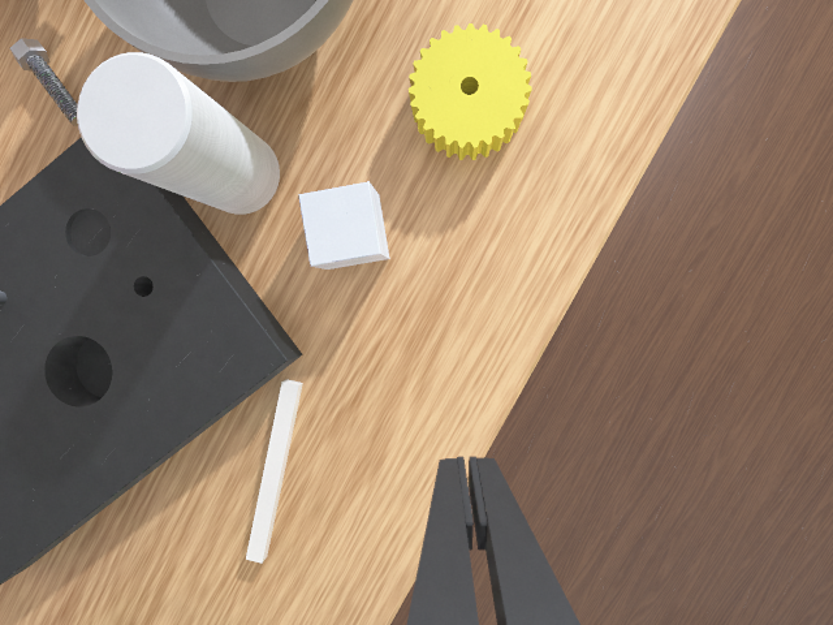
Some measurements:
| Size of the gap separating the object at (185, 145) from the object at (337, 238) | 2.1 cm |
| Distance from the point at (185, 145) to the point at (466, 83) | 12.3 cm |
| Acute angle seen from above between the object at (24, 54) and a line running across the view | 53 deg |
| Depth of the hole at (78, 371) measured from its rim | 2.0 cm |
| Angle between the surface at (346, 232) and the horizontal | 0 deg |
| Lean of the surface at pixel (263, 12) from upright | 90 deg |
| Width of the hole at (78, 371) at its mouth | 3.2 cm |
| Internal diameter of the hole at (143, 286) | 0.9 cm |
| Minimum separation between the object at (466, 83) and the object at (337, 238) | 3.3 cm |
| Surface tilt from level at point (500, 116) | 0 deg |
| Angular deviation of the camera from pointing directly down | 5 deg |
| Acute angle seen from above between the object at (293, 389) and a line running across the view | 78 deg |
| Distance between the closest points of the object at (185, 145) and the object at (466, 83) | 6.7 cm |
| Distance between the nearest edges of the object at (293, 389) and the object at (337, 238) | 5.5 cm |
